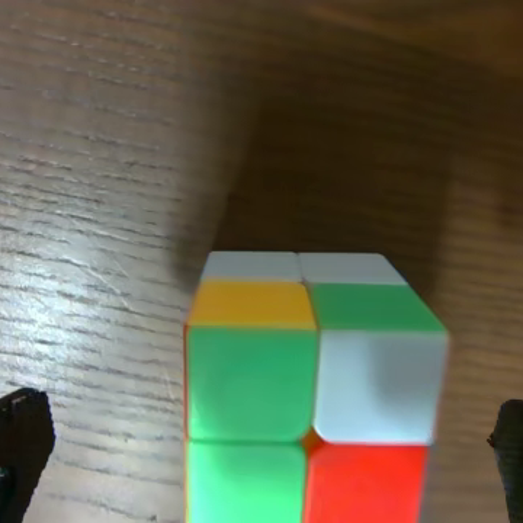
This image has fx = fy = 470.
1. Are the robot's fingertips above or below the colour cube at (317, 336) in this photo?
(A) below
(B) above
A
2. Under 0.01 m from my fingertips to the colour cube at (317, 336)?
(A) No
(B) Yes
A
